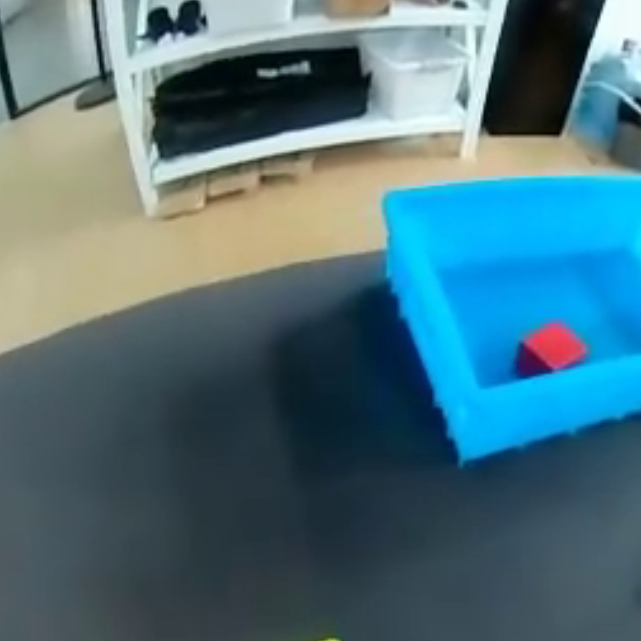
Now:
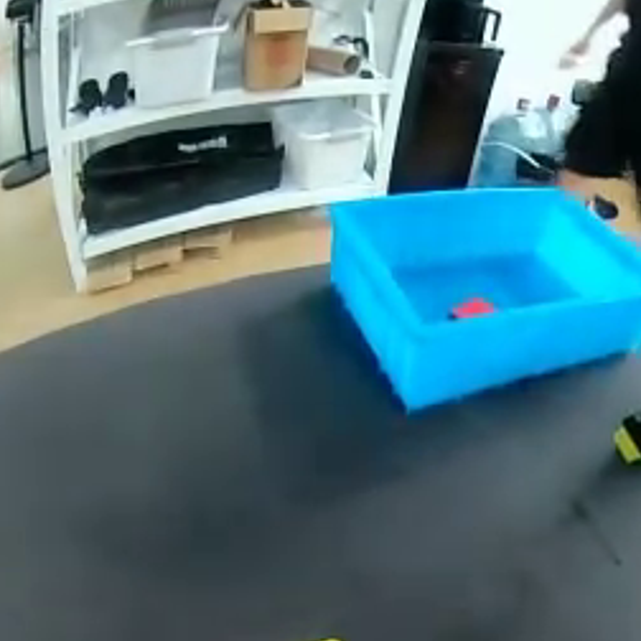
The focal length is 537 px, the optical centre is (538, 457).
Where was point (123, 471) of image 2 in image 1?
[141, 511]
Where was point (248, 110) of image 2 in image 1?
[331, 36]
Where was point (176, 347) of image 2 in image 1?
[205, 354]
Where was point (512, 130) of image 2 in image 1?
[616, 72]
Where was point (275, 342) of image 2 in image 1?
[316, 354]
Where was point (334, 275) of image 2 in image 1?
[390, 271]
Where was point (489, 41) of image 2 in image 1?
out of view
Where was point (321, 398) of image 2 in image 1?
[363, 434]
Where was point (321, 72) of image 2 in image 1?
[411, 0]
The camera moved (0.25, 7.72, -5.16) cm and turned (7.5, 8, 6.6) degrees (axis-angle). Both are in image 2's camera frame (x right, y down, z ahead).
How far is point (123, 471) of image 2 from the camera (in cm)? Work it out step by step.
Same point in image 1: (141, 511)
Lens distortion: too large to triangulate
Estimated depth: about 25.1 cm
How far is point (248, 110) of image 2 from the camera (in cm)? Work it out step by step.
Same point in image 1: (331, 36)
Lens distortion: too large to triangulate
Estimated depth: about 140.8 cm
